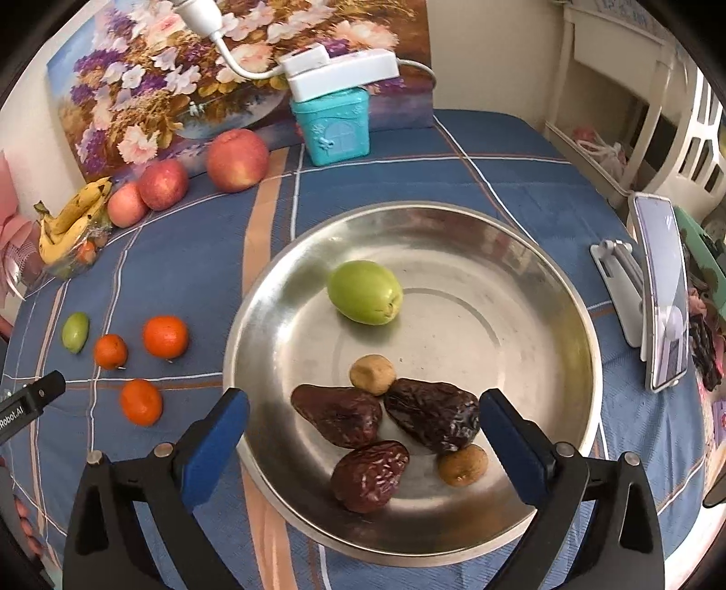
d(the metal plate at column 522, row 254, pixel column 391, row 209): 10.4 cm
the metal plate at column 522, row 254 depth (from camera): 17.7 cm
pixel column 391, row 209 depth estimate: 19.8 cm
